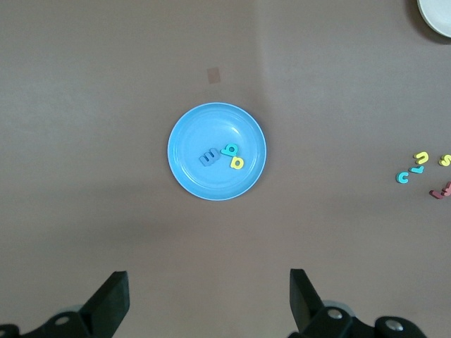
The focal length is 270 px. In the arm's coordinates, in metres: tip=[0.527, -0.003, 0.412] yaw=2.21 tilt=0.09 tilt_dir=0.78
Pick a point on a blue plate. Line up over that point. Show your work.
Blue plate: pixel (184, 134)
Where the gripper would land: (220, 167)
Error right in the picture ≈ -0.070 m
Error up in the picture ≈ 0.072 m
Picture right, in the arm's axes = (cos(yaw), sin(yaw)) = (cos(2.21), sin(2.21)) = (-0.597, 0.803)
Picture up, in the arm's axes = (-sin(yaw), cos(yaw)) = (-0.803, -0.597)
Move = error right × picture right + error up × picture up = -0.070 × (-0.597, 0.803) + 0.072 × (-0.803, -0.597) = (-0.016, -0.099) m
New position = tip + move = (0.527, -0.003) + (-0.016, -0.099) = (0.511, -0.102) m
Distance to move = √((-0.016)² + (-0.099)²) = 0.100 m
Lined up already (within 0.02 m)? 0.100 ≥ 0.02, so no
